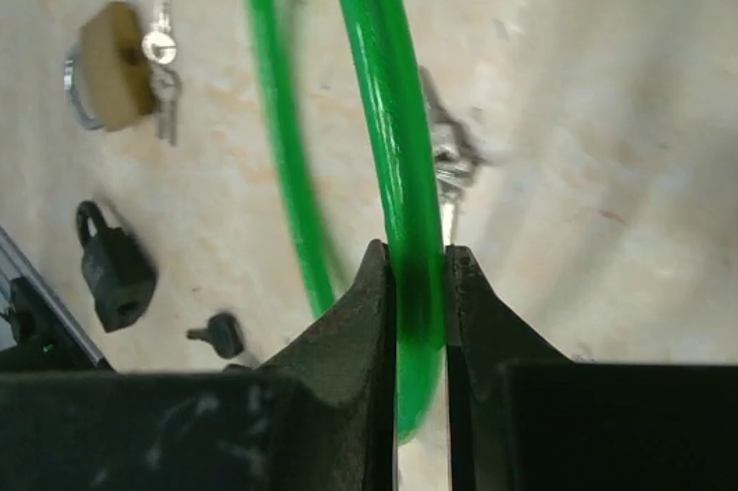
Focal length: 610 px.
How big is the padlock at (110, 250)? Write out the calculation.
Real size ≈ 8.6 cm
Opposite edges: (93, 202), (135, 319)
Size in pixels = sqrt((135 - 93)^2 + (319 - 202)^2) = 124 px
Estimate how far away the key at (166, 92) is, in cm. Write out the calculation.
Real size ≈ 4.4 cm
Opposite edges: (166, 67), (166, 140)
Size in pixels = 140 - 67 = 73 px
Distance = focal length * real size / size in pixels = 610 * 4.4 / 73 = 36.8 cm
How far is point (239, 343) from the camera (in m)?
0.343
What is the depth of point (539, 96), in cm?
20.2
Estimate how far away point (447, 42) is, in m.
0.221
